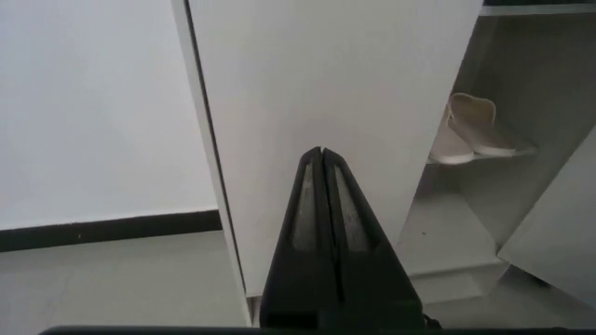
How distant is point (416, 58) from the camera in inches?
12.62

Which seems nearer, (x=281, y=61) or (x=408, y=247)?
(x=281, y=61)

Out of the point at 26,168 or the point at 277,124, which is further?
the point at 26,168

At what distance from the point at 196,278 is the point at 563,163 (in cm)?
77.0

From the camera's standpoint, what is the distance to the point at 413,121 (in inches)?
14.66

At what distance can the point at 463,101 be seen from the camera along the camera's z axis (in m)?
0.59

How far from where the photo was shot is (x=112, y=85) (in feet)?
1.85

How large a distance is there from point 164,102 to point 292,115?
37.3cm

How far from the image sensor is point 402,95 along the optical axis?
1.144ft

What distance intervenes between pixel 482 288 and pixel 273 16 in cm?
75.0

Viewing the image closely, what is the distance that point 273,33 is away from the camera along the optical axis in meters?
0.28

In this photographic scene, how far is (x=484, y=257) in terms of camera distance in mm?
636

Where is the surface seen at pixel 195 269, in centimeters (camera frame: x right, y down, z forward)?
(-25.4, 24.1, 75.1)

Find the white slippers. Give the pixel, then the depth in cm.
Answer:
(474, 126), 55.5 cm

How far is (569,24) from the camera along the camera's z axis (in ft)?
1.53

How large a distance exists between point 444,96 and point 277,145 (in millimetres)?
204

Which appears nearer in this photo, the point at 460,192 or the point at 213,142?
the point at 213,142

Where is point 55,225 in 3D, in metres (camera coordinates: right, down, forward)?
(-0.599, 0.132, 0.743)
